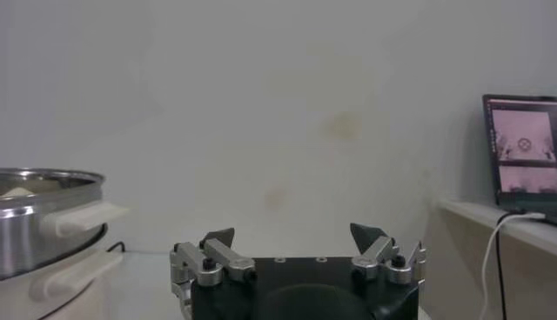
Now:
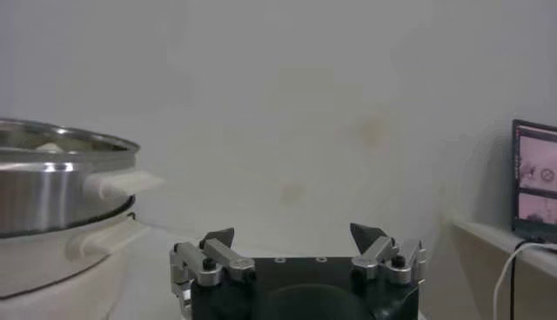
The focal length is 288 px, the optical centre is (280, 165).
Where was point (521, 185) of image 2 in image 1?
[500, 158]
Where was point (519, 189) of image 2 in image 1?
[498, 162]
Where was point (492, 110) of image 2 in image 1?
[461, 88]
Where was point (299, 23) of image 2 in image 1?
[258, 30]
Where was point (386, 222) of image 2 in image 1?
[374, 213]
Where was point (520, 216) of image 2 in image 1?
[503, 190]
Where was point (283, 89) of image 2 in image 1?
[251, 97]
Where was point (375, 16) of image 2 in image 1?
[332, 13]
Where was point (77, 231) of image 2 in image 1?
[41, 272]
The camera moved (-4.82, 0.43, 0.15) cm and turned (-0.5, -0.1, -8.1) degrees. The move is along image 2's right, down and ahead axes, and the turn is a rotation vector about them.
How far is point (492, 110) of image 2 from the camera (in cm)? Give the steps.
In image 1: (461, 88)
Lens distortion: small
Without the rotation = (461, 88) rotated by (0.5, 0.1, 8.1) degrees = (471, 112)
Parallax in x = 471 − 492 = -21 px
Pixels from centre = 471 − 280 = 191 px
Depth = (focal length × move right − pixels from centre × move ahead) / parallax = (288 × (-4.82) − 191 × 0.15) / (-21) = (-1388.16 − 28.65) / (-21) = -1416.81 / (-21) = 67.5 cm
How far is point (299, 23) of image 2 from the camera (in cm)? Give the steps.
In image 1: (258, 30)
Lens distortion: small
Without the rotation = (258, 30) rotated by (0.5, 0.1, 8.1) degrees = (278, 25)
Parallax in x = 278 − 299 = -21 px
Pixels from centre = 278 − 280 = -2 px
Depth = (focal length × move right − pixels from centre × move ahead) / parallax = (288 × (-4.82) − (-2) × 0.15) / (-21) = (-1388.16 − (-0.3)) / (-21) = -1387.86 / (-21) = 66.1 cm
